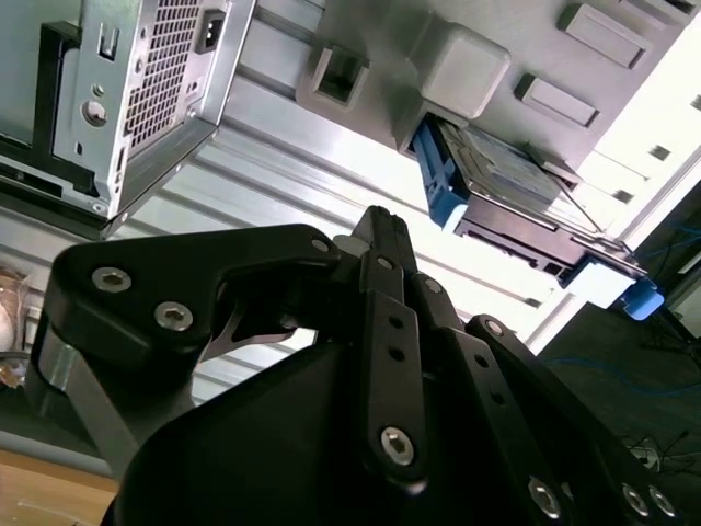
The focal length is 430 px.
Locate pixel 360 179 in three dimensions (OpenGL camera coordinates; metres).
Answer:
(0.009, 0.065, -0.348)

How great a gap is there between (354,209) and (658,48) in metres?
0.24

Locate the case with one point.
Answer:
[144, 77]

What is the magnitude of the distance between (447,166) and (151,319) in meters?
0.17

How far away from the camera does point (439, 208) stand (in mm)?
189

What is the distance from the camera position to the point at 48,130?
163 mm

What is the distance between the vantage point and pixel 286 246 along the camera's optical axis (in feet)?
0.35

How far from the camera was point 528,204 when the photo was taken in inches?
7.94

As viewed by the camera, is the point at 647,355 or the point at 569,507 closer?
the point at 569,507

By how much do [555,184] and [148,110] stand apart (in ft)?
0.79

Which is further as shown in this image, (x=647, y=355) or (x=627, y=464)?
(x=647, y=355)

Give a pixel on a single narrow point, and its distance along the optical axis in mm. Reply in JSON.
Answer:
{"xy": [378, 225], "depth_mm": 149}

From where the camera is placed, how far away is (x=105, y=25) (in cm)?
14.1

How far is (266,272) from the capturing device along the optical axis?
0.10 metres

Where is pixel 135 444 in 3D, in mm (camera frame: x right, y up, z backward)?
(-32, -28, -64)

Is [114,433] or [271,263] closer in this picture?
[114,433]

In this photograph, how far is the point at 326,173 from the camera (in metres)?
0.35

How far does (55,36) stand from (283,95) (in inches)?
7.22

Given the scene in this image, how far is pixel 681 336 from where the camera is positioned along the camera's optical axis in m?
1.09
